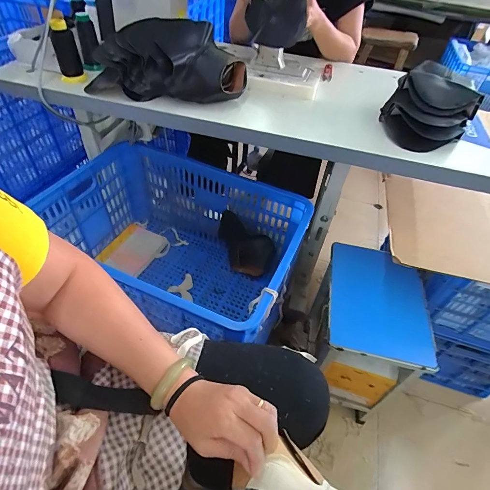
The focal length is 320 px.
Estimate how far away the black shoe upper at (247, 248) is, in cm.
98.6
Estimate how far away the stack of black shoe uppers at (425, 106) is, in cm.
70.3
